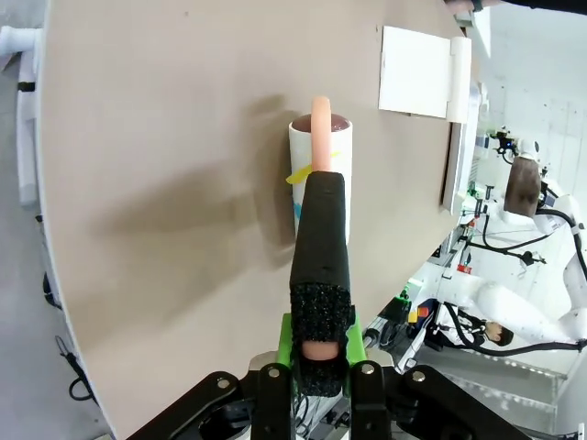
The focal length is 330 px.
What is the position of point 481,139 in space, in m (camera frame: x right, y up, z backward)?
(1.267, 0.689, -2.015)

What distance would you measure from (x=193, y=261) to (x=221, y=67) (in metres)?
0.123

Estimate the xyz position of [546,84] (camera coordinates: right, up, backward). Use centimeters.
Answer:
(263.8, 164.5, -257.7)

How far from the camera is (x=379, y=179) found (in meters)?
0.410

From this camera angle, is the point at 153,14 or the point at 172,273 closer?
the point at 153,14

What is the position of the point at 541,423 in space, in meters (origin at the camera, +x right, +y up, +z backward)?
(2.628, -2.011, -2.502)

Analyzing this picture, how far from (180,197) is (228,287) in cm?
8.2

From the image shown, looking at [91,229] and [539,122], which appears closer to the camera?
[91,229]

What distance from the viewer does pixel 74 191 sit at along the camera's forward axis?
130mm

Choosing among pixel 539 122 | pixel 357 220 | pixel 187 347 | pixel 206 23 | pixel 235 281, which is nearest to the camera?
pixel 206 23

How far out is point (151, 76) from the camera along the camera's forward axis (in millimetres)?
145

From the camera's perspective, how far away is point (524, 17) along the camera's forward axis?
2.380 meters

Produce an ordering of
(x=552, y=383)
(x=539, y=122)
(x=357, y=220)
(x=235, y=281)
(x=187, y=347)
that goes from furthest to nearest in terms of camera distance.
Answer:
1. (x=552, y=383)
2. (x=539, y=122)
3. (x=357, y=220)
4. (x=235, y=281)
5. (x=187, y=347)

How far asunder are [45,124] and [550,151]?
13.051ft

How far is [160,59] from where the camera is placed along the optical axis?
145 mm

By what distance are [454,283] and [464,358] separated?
11.493ft

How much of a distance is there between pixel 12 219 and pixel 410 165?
97.8 centimetres

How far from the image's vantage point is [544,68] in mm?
2518

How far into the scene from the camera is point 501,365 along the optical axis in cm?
358.2

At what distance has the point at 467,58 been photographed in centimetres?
31.7

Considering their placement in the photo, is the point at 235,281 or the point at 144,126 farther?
the point at 235,281

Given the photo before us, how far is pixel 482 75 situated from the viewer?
9.884 feet

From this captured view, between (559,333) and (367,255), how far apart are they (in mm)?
852
